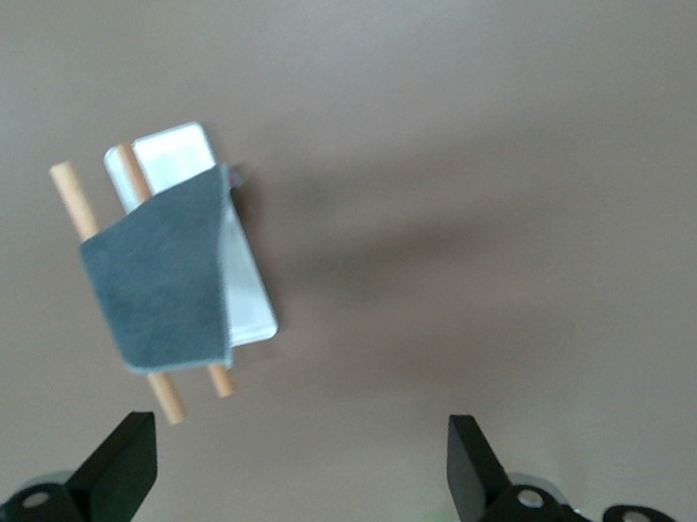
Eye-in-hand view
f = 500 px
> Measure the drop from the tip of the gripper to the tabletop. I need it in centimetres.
34.4 cm
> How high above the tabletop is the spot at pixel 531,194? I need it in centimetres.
0.0 cm
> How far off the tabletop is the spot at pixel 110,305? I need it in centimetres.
14.0 cm
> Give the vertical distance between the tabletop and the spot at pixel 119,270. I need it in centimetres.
13.3 cm
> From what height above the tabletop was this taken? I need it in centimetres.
47.7 cm
